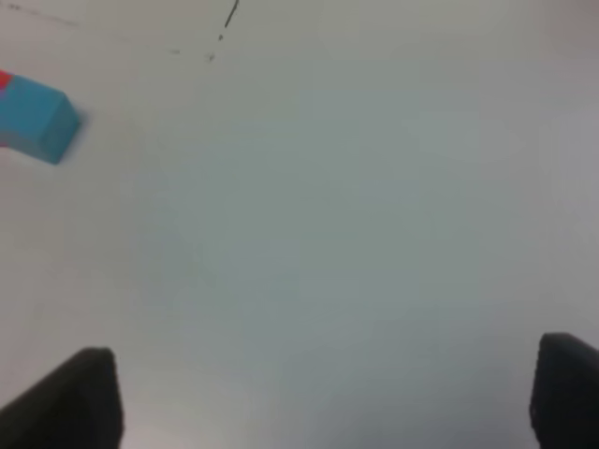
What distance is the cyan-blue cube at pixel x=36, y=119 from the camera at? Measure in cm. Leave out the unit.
39.4

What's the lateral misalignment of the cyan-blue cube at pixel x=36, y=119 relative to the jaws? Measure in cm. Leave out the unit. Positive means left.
17.5

